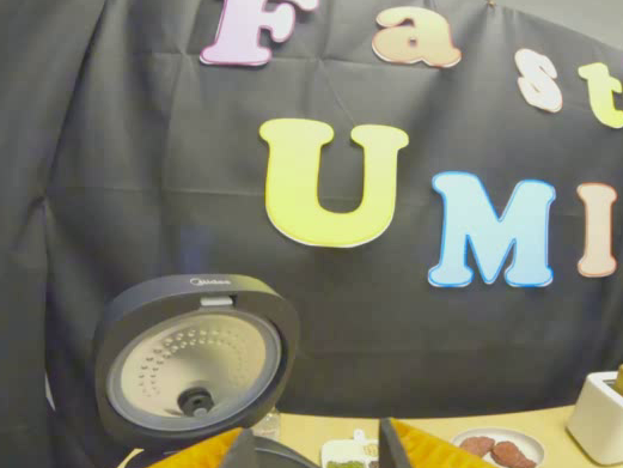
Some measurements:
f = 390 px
(1) What's the camera's distance to the spot at (355,389), in m?
Solution: approx. 0.871 m
(2) what's the real distance the spot at (355,389) to the spot at (96,150)
Use m.
Solution: approx. 0.943 m
(3) Estimate depth: the spot at (41,68). Use m.
Solution: approx. 0.701 m
(4) Using depth, how far is the spot at (175,353) from the spot at (41,68), in m?
Solution: approx. 0.886 m
(5) Quick one: depth of the spot at (535,436), in m?
Solution: approx. 0.663 m
(6) Is the spot at (96,150) more distant from the camera than 2 m? True or false?
Solution: false
